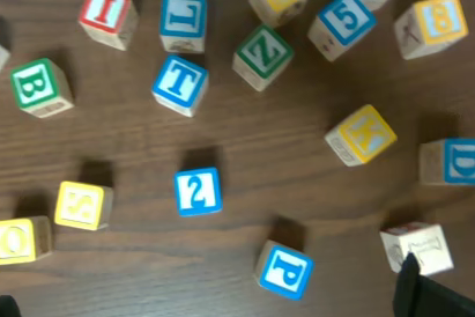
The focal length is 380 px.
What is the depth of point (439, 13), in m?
0.260
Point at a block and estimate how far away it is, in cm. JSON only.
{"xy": [431, 28], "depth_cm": 26.0}
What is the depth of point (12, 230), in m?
0.258
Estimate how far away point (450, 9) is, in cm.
26.0
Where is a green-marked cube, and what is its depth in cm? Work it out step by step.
Pixel: (265, 53)
Edge pixels: (245, 42), (278, 73)
Size in pixels = √((278 − 245)² + (73 − 42)²) = 45 px
True size ≈ 3.2 cm
Depth = focal length × true size ÷ size in pixels = 380 × 3.2 ÷ 45 = 27.0 cm
